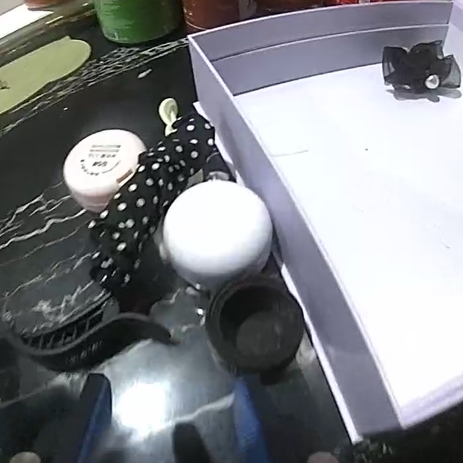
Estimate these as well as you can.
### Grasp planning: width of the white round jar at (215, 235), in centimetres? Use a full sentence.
The white round jar at (215, 235) measures 4.8 centimetres across.

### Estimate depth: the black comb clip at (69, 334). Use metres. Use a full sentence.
The camera sees the black comb clip at (69, 334) at a depth of 0.188 metres.

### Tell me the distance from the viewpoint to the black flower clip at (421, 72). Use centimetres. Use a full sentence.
The depth of the black flower clip at (421, 72) is 20.2 centimetres.

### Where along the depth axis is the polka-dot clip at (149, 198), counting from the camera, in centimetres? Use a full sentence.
The distance from the camera to the polka-dot clip at (149, 198) is 18.0 centimetres.

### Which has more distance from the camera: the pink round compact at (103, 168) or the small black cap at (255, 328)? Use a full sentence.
Of the small black cap at (255, 328) and the pink round compact at (103, 168), the more distant from the viewpoint is the pink round compact.

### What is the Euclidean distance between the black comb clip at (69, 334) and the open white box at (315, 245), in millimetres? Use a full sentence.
Measured in 3D, the distance from the black comb clip at (69, 334) to the open white box at (315, 245) is 118 millimetres.

